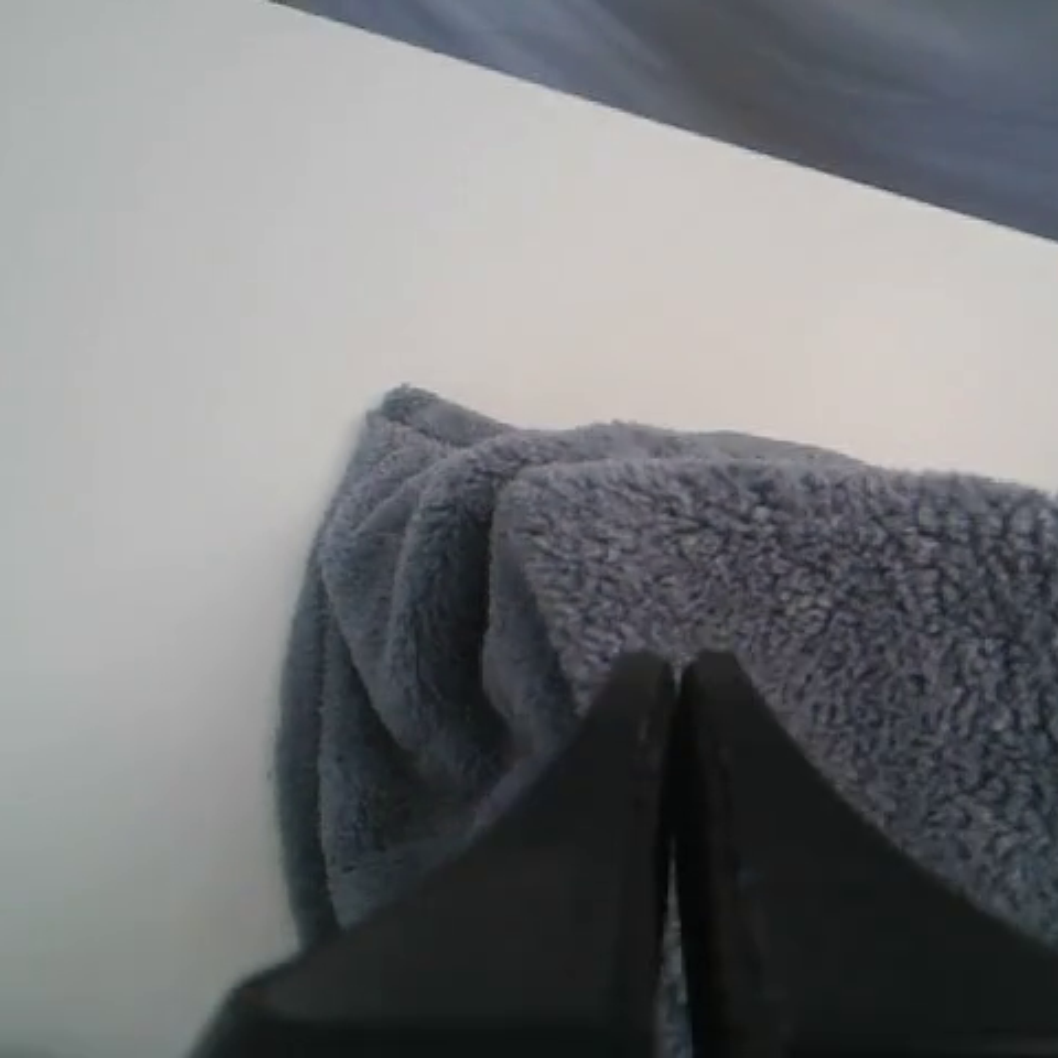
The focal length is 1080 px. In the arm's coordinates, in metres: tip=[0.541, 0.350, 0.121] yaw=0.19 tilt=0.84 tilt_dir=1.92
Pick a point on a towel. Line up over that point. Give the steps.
Towel: at (904, 596)
Spot straight below the gripper: (755, 916)
Gap right in the picture ~ 0.028 m
Gap up in the picture ~ 0.029 m
Picture right, in the arm's axes = (cos(yaw), sin(yaw)) = (cos(0.19), sin(0.19)) = (0.982, 0.189)
Picture up, in the arm's axes = (-sin(yaw), cos(yaw)) = (-0.189, 0.982)
Move = gap right * picture right + gap up * picture up = 0.028 * (0.982, 0.189) + 0.029 * (-0.189, 0.982) = (0.022, 0.034) m
Goal = tip + move = (0.541, 0.350) + (0.022, 0.034) = (0.563, 0.384) m
Distance to move = sqrt(0.022**2 + 0.034**2) = 0.040 m
Lined up before the move (within 0.02 m)? 0.040 >= 0.02, so no
